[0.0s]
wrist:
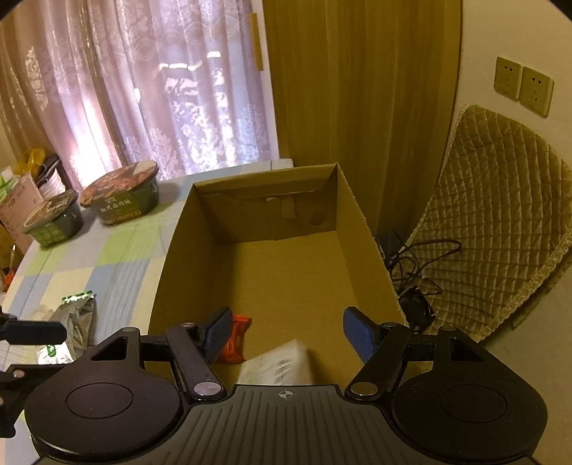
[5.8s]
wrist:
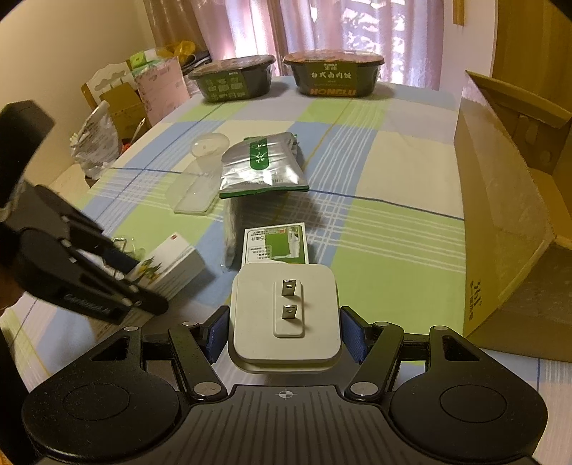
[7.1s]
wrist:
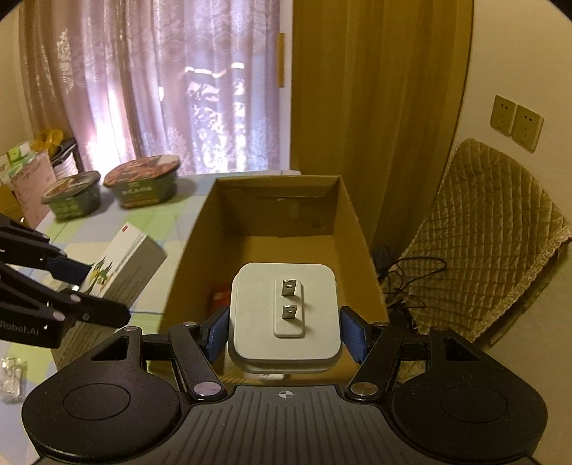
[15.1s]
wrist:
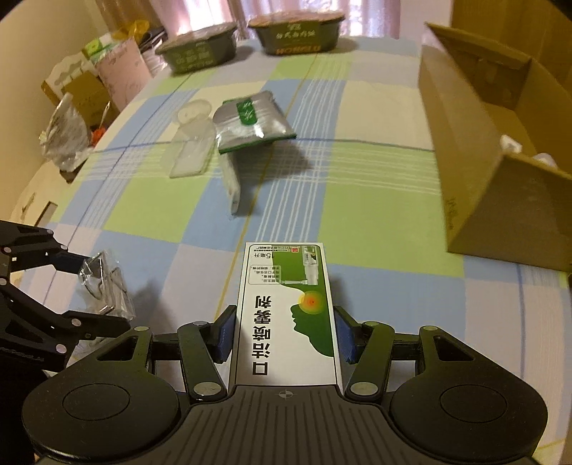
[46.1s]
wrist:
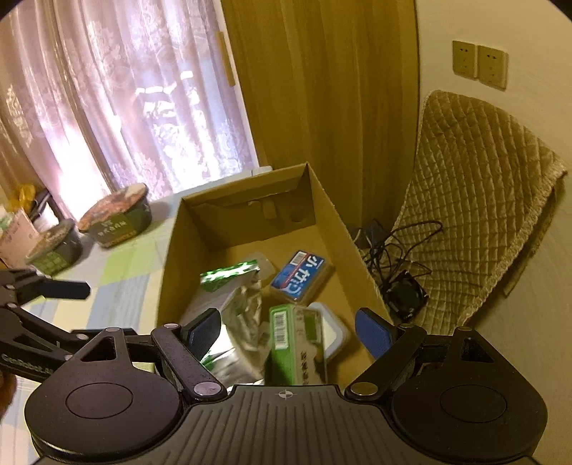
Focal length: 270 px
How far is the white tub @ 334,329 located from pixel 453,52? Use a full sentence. The 3D distance between the white tub @ 334,329 and pixel 453,52 comes to 26.2 inches.
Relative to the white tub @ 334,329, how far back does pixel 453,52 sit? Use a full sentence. Pixel 453,52 is more remote from the camera than the white tub @ 334,329 by 5.2 inches.
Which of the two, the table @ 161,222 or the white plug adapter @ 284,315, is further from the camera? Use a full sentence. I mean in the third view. Of the table @ 161,222 and the white plug adapter @ 284,315, the more remote from the camera is the table.
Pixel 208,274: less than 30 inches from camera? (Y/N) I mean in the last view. Y
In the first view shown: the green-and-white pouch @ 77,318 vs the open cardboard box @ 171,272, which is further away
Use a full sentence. Of the green-and-white pouch @ 77,318 and the open cardboard box @ 171,272, the one with the larger depth is the green-and-white pouch.
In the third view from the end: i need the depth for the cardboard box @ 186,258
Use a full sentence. From the look of it, the cardboard box @ 186,258 is 11.7 inches from the camera.
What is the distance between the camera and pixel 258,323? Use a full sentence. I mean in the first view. The scene depth at pixel 258,323 is 13.6 inches.
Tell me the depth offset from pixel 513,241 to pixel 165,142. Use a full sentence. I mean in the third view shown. From the viewpoint, pixel 165,142 is farther than pixel 513,241 by approximately 40.0 inches.
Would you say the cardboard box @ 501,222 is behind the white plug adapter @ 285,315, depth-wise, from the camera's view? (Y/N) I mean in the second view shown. Y
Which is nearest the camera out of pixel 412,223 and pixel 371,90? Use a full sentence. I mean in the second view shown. In the depth comparison of pixel 412,223 and pixel 371,90, the closer one is pixel 412,223.
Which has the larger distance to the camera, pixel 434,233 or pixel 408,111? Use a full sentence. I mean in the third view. Of pixel 434,233 and pixel 408,111, the one with the larger depth is pixel 434,233.
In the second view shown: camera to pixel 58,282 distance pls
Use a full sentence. The z-distance from the camera to pixel 58,282 is 4.1 inches.
